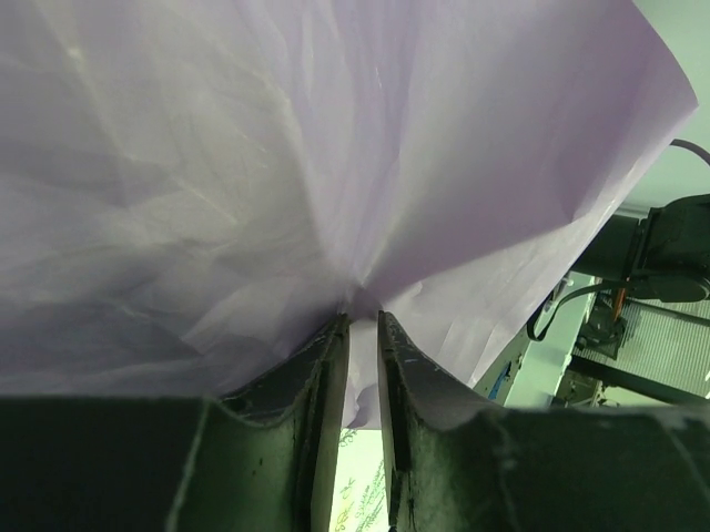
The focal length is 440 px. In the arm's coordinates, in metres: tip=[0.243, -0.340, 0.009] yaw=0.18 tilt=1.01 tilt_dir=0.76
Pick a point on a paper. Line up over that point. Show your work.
Paper: pixel (230, 172)
Spot straight below the gripper: (348, 321)
Gap right in the image ≈ -0.041 m
Gap up in the image ≈ 0.057 m
Image right, in the arm's axes = (cos(yaw), sin(yaw)) = (cos(0.18), sin(0.18)) = (0.984, 0.179)
Image up, in the arm's axes = (-sin(yaw), cos(yaw)) = (-0.179, 0.984)
Move = gap right × image right + gap up × image up = -0.041 × (0.984, 0.179) + 0.057 × (-0.179, 0.984) = (-0.051, 0.049) m
New position = tip + move = (0.243, -0.340) + (-0.051, 0.049) = (0.192, -0.291) m
Distance to move = √((-0.051)² + 0.049²) = 0.071 m
Already lined up (within 0.02 m)? 0.071 ≥ 0.02, so no
